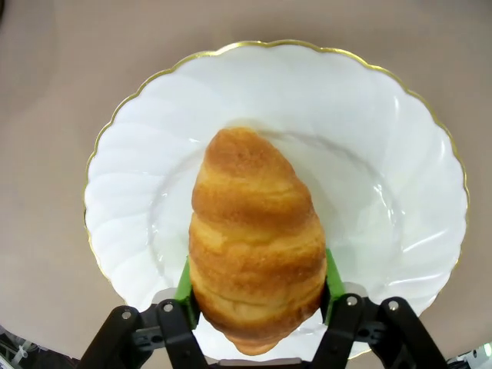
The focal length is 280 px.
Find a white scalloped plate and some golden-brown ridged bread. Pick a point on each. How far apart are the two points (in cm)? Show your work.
White scalloped plate: pixel (374, 157), depth ≈ 11.0 cm
Golden-brown ridged bread: pixel (258, 257), depth ≈ 9.5 cm
Difference in the image plane ≈ 6.3 cm
Depth difference = 11.0 - 9.5 = 1.5 cm
Straight-line distance = sqrt(difference in the image plane^2 + depth difference^2) = sqrt(6.3^2 + 1.5^2) = 6.5 cm
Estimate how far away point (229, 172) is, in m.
0.099
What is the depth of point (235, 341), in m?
0.113
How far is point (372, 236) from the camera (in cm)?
13.1
